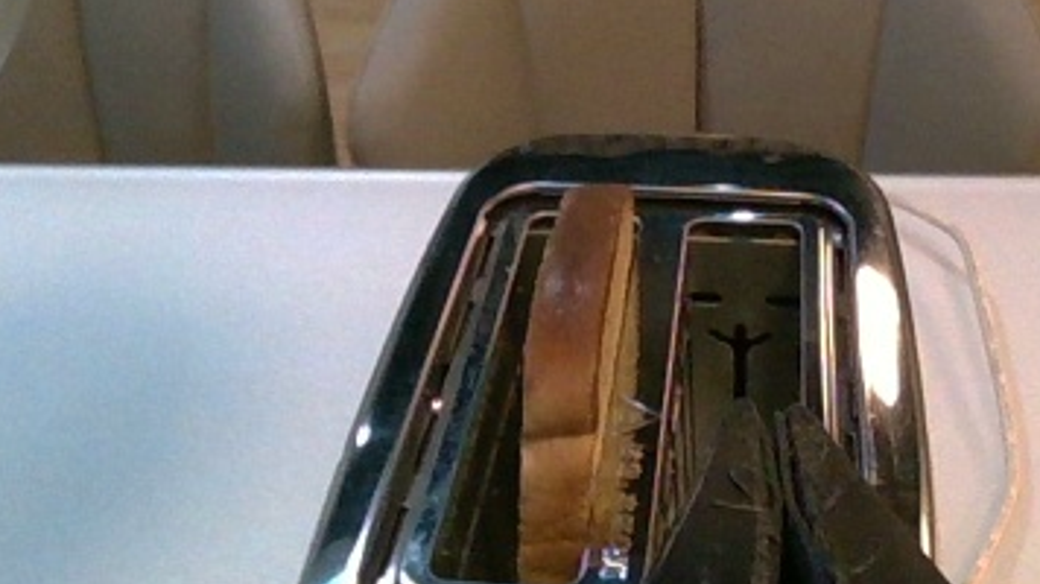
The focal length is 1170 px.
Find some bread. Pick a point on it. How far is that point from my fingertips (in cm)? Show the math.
Where the fingertips would meet: at (763, 443), depth ≈ 10.0 cm
Bread: at (585, 308), depth ≈ 29.3 cm
Forward = object depth - fingertip depth = 29.3 - 10.0 = 19.3 cm
Right of the fingertips ≈ -3.0 cm
Down from the fingertips ≈ 0.9 cm
Total distance = sqrt(forward^2 + right^2 + down^2) = sqrt(19.3^2 + (-3.0)^2 + 0.9^2) = 19.6 cm
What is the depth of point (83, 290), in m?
0.650
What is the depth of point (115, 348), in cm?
61.2
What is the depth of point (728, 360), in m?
0.414
